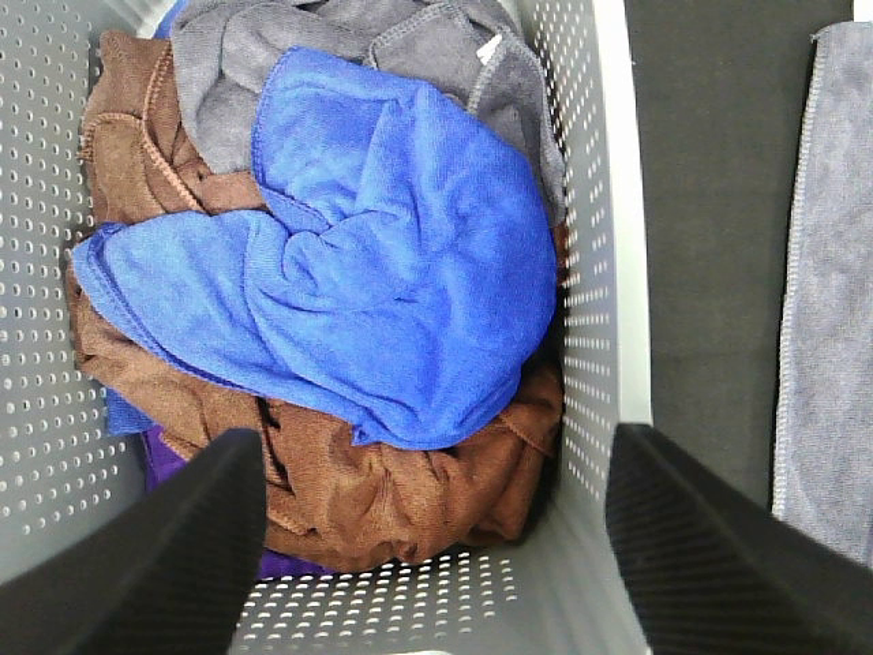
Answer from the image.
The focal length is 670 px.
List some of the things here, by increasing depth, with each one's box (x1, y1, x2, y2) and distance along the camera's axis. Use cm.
1. gray plastic basket: [0, 0, 651, 655]; 28.4 cm
2. brown cloth: [67, 33, 562, 570]; 32.5 cm
3. gray cloth: [171, 0, 565, 224]; 33.3 cm
4. blue cloth: [74, 49, 555, 449]; 33.4 cm
5. blue cloth: [105, 388, 156, 437]; 35.4 cm
6. gray cloth: [773, 23, 873, 566]; 38.6 cm

